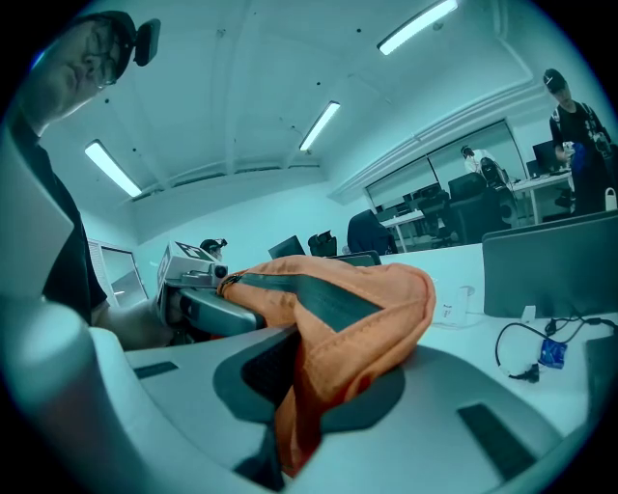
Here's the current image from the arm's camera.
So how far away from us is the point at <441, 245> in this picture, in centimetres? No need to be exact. 210 centimetres
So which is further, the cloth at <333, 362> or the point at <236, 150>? The point at <236, 150>
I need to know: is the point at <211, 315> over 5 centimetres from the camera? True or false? True
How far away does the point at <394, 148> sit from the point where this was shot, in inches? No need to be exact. 82 inches
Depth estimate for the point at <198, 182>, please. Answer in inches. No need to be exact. 101 inches
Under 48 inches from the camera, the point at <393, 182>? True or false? False
